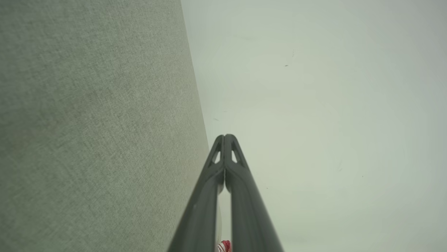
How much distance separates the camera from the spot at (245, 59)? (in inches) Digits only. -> 19.9
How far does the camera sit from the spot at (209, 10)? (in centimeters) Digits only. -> 49.6
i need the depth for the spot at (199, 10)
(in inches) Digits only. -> 19.7
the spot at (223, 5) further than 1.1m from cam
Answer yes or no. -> No.
